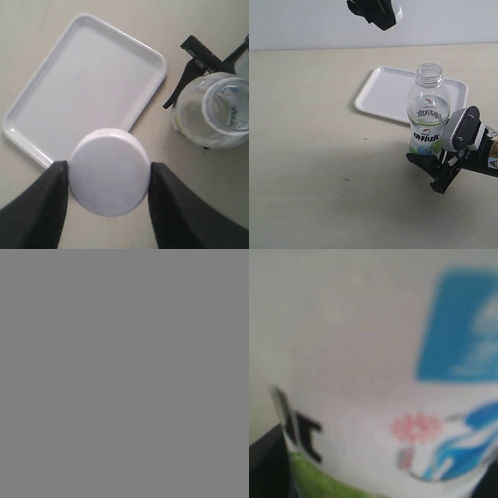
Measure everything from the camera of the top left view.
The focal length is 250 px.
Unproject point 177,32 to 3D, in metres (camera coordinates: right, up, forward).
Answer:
(0.085, 0.146, 0.410)

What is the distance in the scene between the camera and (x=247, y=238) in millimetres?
69

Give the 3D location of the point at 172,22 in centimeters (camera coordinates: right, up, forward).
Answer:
(7.7, 16.5, 41.3)

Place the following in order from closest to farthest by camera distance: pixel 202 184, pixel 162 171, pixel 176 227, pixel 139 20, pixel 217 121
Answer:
1. pixel 176 227
2. pixel 162 171
3. pixel 217 121
4. pixel 202 184
5. pixel 139 20

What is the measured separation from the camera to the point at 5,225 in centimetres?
6.9

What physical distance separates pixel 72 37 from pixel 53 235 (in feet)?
1.37

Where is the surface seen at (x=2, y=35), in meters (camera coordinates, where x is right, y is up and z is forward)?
(-0.225, 0.163, 0.455)

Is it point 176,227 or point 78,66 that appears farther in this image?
point 78,66

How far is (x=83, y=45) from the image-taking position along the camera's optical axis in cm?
42.9

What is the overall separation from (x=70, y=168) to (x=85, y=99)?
1.025 ft

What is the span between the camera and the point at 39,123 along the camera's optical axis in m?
0.42

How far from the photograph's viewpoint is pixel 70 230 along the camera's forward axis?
0.218 feet

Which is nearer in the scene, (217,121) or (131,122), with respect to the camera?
(217,121)

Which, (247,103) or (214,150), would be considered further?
(214,150)

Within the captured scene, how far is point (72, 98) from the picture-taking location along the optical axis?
420 mm

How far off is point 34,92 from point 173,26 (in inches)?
10.09

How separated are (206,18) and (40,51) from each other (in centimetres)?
28.2

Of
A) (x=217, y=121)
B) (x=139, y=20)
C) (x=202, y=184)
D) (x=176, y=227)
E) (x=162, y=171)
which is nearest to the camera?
(x=176, y=227)

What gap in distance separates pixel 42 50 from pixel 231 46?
1.017 ft

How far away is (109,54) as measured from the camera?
1.380 ft

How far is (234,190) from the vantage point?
1.216 feet

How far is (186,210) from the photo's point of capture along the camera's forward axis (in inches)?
3.20

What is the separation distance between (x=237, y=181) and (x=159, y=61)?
0.21 meters
